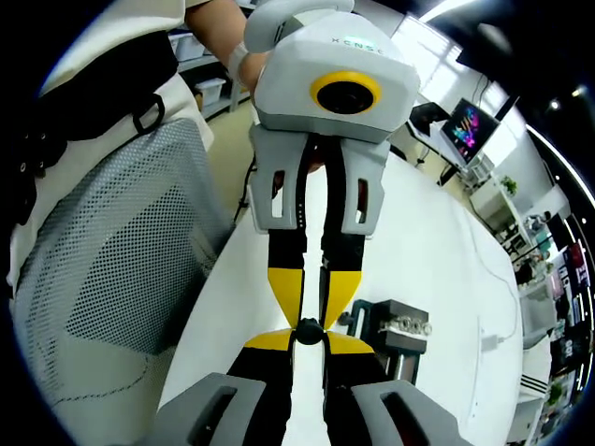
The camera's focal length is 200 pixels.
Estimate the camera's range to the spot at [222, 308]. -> 0.195 metres
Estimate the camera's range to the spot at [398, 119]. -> 0.075 metres
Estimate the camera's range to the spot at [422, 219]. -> 0.407 metres
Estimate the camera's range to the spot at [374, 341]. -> 0.196 metres
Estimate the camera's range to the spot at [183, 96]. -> 0.149 metres
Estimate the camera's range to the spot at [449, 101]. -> 2.474 metres
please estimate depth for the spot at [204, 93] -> 1.345 metres
